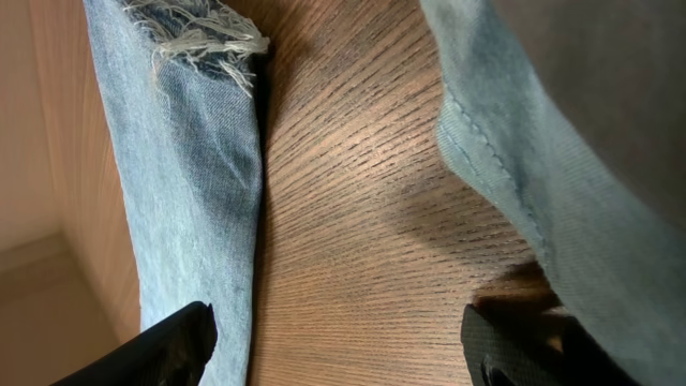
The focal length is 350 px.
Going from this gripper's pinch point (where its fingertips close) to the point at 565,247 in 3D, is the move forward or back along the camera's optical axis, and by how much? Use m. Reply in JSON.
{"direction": "back", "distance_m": 0.026}

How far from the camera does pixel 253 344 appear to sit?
0.720ft

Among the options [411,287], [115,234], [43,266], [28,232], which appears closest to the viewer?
[411,287]

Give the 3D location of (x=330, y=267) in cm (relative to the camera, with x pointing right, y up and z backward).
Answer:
(-0.3, -2.9, -13.4)

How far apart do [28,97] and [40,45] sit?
0.114m

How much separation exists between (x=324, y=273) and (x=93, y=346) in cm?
99.7

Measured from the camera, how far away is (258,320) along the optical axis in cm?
20.0

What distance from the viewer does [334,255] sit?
0.425 feet

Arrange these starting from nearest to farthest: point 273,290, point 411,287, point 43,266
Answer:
point 411,287 → point 273,290 → point 43,266

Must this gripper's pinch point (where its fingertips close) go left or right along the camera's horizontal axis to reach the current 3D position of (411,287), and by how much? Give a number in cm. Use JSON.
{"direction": "right", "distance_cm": 2.3}

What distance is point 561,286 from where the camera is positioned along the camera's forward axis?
0.072 metres

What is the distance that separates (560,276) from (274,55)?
0.100 meters

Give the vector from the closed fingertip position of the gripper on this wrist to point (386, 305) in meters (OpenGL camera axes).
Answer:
(0.016, -0.004, -0.025)

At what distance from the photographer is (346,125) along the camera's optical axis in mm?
104

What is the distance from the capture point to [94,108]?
269 millimetres

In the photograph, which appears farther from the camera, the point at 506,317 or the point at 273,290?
the point at 273,290

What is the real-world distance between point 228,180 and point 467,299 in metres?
0.104

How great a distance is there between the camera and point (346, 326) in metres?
0.141

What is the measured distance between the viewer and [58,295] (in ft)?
2.769

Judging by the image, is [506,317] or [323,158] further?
[323,158]

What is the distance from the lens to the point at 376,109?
9.4 centimetres

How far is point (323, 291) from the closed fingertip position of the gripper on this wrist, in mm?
49

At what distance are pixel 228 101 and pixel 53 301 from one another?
1.009m

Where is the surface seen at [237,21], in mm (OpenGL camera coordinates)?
(-34, 56, -115)

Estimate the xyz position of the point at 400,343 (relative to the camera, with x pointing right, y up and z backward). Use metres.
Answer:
(0.021, -0.054, -0.122)

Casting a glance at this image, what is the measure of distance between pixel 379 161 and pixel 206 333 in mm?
67

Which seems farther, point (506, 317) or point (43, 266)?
point (43, 266)
